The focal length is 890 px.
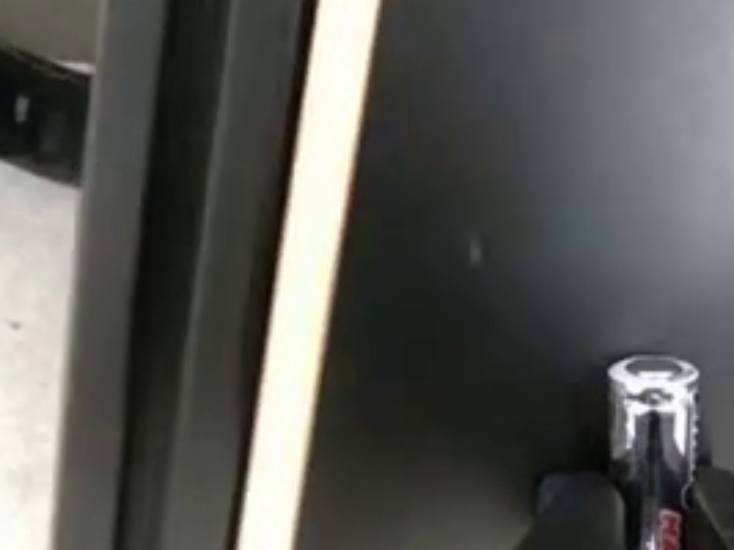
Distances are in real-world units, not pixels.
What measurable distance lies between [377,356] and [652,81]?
4.4 centimetres

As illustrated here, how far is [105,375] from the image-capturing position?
105mm

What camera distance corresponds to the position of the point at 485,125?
0.334 feet

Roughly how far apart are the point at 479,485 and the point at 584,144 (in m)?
0.043

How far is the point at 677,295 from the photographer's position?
102mm

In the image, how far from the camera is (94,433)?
0.106m

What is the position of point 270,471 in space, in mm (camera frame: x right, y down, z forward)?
(-11, 24, 109)

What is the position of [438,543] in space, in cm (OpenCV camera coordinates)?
(0.9, 3.4, 11.0)

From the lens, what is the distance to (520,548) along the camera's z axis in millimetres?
77

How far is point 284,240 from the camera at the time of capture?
4.01 inches

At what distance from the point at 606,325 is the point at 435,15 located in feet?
0.131

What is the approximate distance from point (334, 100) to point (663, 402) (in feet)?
0.158

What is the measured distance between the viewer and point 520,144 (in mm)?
102

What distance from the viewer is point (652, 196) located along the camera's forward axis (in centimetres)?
10.2

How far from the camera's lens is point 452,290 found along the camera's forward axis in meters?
0.104

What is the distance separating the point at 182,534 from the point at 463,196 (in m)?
0.053

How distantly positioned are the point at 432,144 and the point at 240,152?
21mm

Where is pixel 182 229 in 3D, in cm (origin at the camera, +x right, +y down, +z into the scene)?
(-1.9, -0.5, 10.2)
